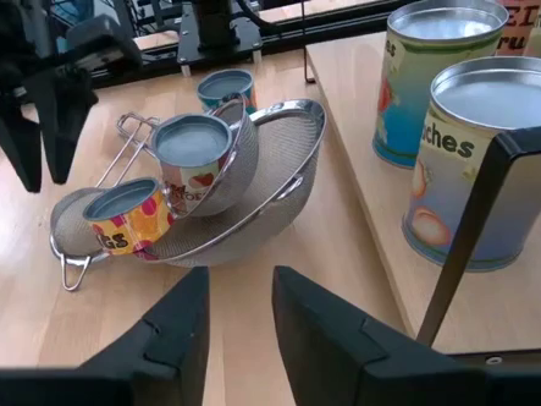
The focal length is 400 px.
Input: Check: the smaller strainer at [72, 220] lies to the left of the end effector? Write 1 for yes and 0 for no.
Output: 1
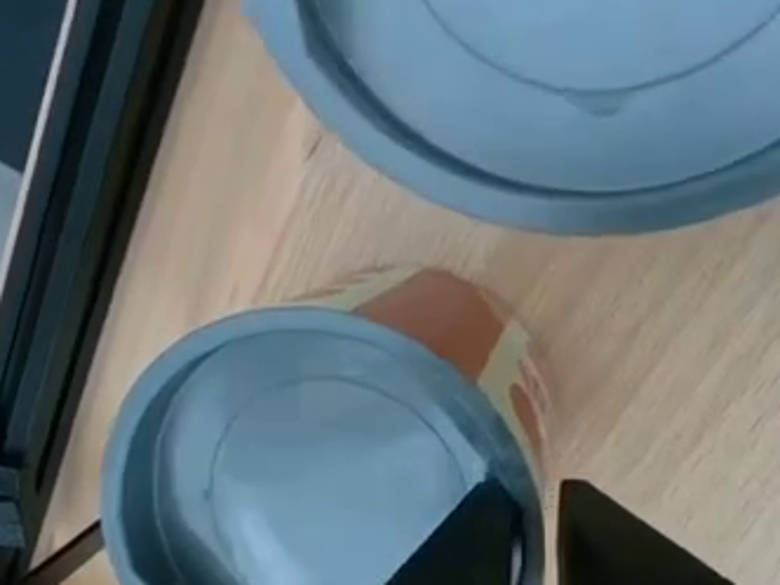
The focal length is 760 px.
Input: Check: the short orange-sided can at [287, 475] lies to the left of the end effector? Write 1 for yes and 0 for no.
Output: 1
